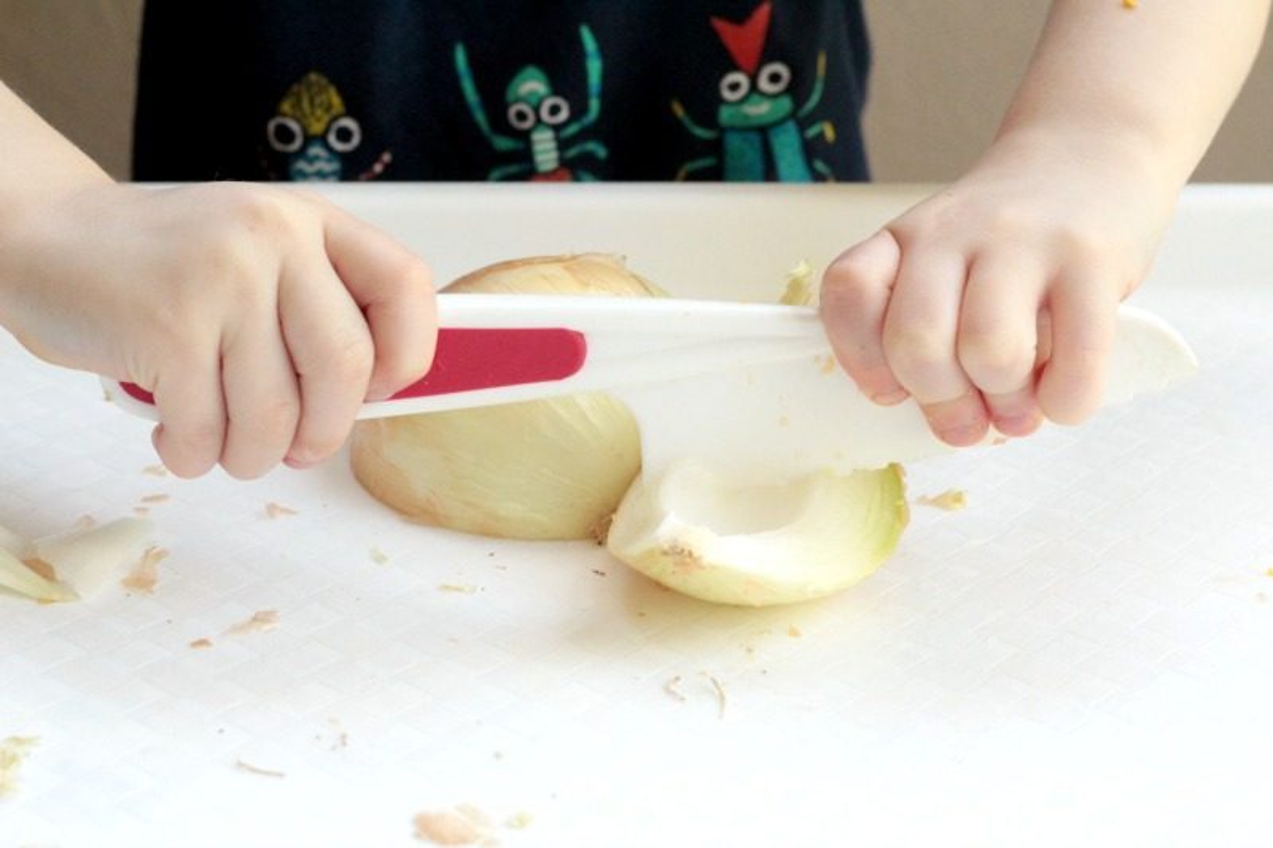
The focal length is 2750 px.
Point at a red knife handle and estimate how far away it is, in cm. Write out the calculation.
Location: (484, 360)
Edges: (131, 395), (586, 350)
Size in pixels = √((586 − 131)² + (395 − 350)²) = 457 px
Real size ≈ 11.0 cm
Distance from the camera = focal length × real size / size in pixels = 2750 × 11.0 / 457 = 66.2 cm
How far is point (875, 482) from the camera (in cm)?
69.0
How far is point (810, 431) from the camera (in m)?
0.68
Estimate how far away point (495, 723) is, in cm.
63.3
